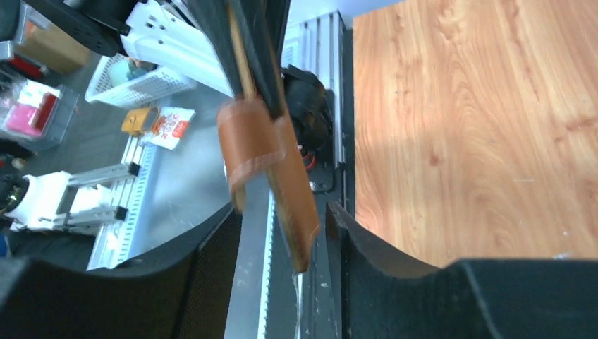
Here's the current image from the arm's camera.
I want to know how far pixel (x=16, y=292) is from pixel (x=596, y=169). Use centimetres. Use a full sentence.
Pixel (x=16, y=292) and pixel (x=596, y=169) are 48.7 centimetres apart.

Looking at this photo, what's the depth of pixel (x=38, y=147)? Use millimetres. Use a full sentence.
Pixel (x=38, y=147) appears at a camera distance of 3021 millimetres.

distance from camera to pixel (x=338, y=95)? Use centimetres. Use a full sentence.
The estimated depth of pixel (x=338, y=95) from the camera is 55.5 centimetres.

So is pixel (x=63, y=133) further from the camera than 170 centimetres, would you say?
yes

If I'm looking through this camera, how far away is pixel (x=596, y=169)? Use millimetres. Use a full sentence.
The distance from the camera to pixel (x=596, y=169) is 344 millimetres.

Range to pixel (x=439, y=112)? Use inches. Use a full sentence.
Pixel (x=439, y=112) sits 18.0 inches from the camera.

